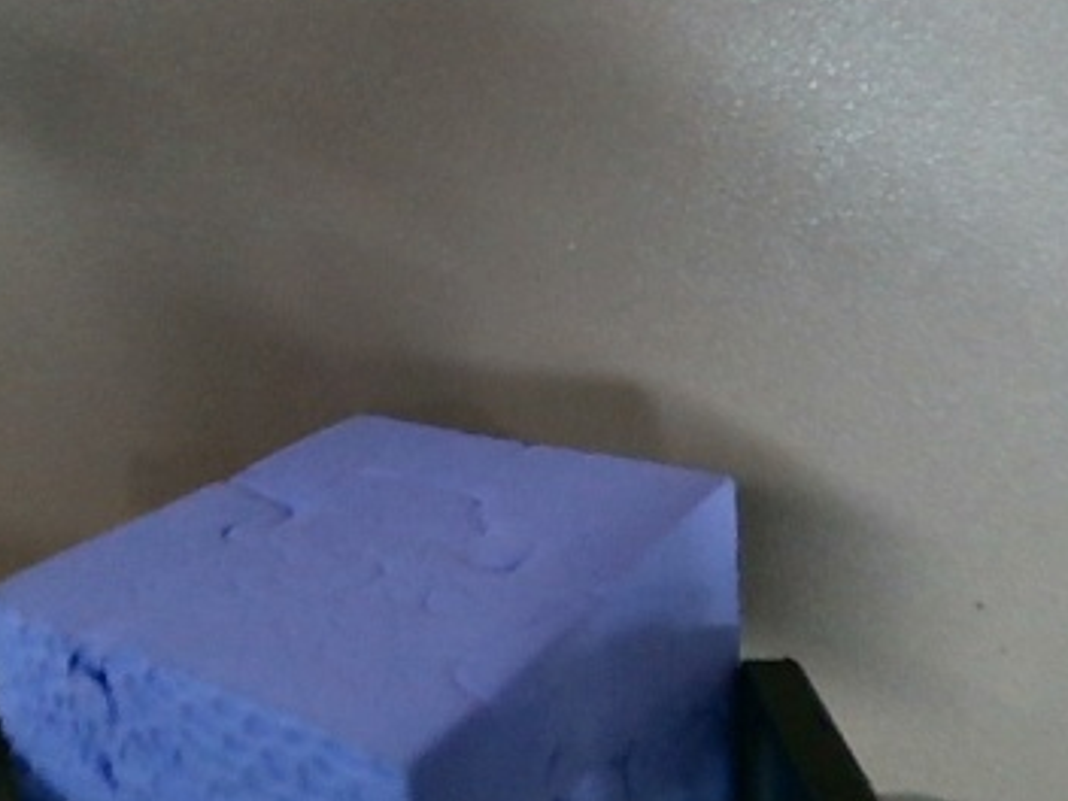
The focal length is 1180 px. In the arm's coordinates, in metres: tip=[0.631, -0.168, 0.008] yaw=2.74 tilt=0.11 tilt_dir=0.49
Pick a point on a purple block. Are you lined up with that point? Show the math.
Purple block: at (377, 644)
Going straight down, the gripper lands at: (407, 632)
Gap right in the image ≈ 0.005 m, after correcting for the viewing angle (in raw pixels, the point is left of the landing spot)
Gap up in the image ≈ 0.032 m
Image right, in the arm's axes = (cos(yaw), sin(yaw)) = (cos(2.74), sin(2.74)) = (-0.920, 0.391)
Image up, in the arm's axes = (-sin(yaw), cos(yaw)) = (-0.391, -0.920)
Move = gap right × image right + gap up × image up = 0.005 × (-0.920, 0.391) + 0.032 × (-0.391, -0.920) = (-0.017, -0.027) m
Target = tip + move = (0.631, -0.168) + (-0.017, -0.027) = (0.614, -0.195) m
Length of the move = √((-0.017)² + (-0.027)²) = 0.032 m
Lined up (within 0.02 m)? 0.032 ≥ 0.02, so no
